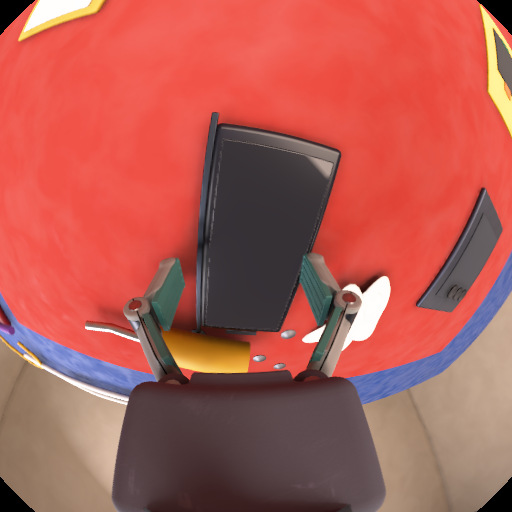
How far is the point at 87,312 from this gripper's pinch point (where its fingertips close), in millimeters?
189

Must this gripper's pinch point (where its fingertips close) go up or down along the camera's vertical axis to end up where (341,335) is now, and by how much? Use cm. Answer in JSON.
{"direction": "down", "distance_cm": 2.5}

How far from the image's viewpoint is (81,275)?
0.465 ft

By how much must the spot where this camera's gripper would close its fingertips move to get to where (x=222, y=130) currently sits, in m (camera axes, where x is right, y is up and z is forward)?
(-0.008, 0.078, -0.043)

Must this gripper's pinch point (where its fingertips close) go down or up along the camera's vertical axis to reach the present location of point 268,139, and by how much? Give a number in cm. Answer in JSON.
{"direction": "up", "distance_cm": 7.4}

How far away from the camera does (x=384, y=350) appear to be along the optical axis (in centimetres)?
25.1

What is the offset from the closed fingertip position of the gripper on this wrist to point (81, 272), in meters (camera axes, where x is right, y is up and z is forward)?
(-0.152, -0.003, 0.005)

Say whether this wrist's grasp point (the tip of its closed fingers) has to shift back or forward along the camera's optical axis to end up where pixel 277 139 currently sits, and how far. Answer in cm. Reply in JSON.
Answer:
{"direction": "back", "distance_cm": 3.9}

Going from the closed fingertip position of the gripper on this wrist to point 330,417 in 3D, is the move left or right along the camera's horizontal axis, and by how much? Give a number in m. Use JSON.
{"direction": "right", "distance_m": 0.029}

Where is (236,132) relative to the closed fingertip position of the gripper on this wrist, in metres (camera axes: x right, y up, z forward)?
(-0.001, 0.077, -0.042)

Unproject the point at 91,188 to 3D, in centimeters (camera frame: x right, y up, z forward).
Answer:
(-11.6, 4.8, 10.5)

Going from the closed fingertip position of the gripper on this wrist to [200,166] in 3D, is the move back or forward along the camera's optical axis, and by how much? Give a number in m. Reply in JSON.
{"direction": "back", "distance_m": 0.027}

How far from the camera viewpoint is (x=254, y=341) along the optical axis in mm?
198

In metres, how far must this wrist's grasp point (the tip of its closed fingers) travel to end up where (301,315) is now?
0.082

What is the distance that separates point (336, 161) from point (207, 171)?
0.243 feet

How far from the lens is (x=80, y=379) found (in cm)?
35.1

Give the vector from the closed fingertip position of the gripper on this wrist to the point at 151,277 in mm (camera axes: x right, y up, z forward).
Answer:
(-74, -5, 12)

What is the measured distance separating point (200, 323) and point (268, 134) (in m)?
0.151

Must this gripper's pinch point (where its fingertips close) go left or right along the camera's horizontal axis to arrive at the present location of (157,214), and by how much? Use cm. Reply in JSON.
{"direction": "left", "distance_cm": 5.5}
